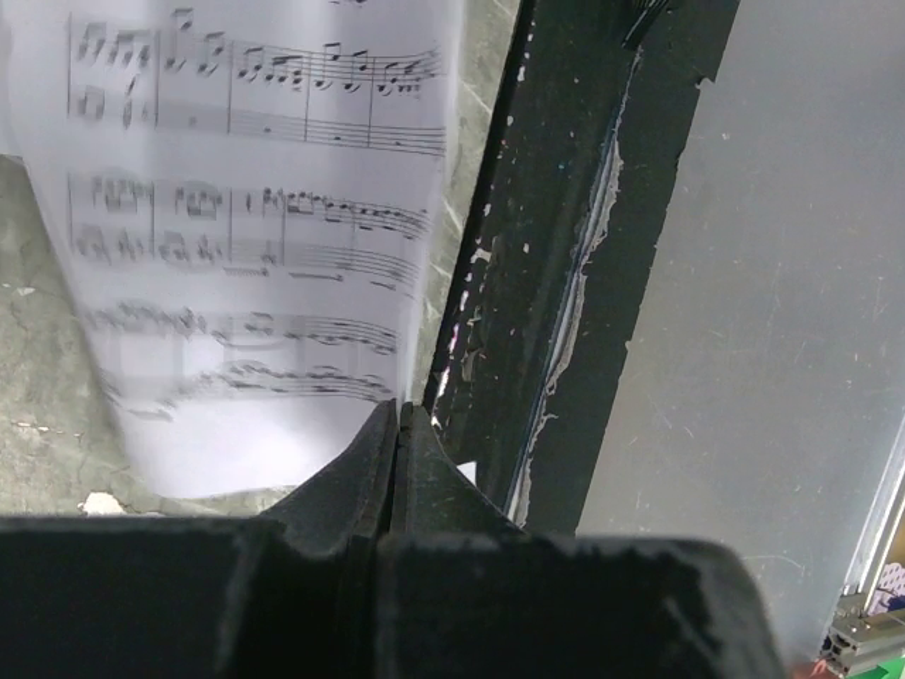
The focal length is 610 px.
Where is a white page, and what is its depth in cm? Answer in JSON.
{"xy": [241, 184], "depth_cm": 22.2}
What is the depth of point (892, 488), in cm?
57.5
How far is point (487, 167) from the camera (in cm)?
27.6
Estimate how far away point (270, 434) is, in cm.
25.3
